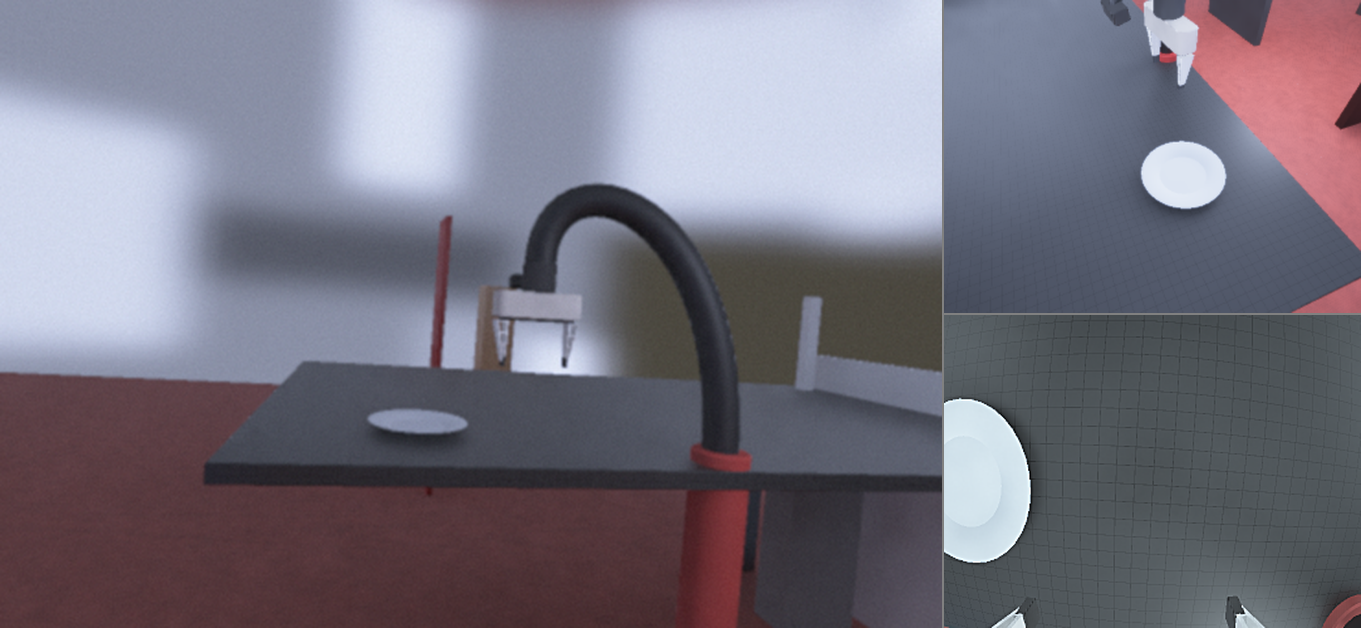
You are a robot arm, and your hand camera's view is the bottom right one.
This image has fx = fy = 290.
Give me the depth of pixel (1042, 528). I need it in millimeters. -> Its depth is about 268 millimeters.
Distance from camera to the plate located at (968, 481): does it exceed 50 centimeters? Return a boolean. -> false
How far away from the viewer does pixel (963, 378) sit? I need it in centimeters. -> Roughly 25 centimeters.
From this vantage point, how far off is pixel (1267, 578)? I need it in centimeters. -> About 27 centimeters from the camera.
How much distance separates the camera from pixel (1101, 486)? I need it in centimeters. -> Maybe 26 centimeters.
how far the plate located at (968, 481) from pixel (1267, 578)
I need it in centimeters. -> approx 33 centimeters
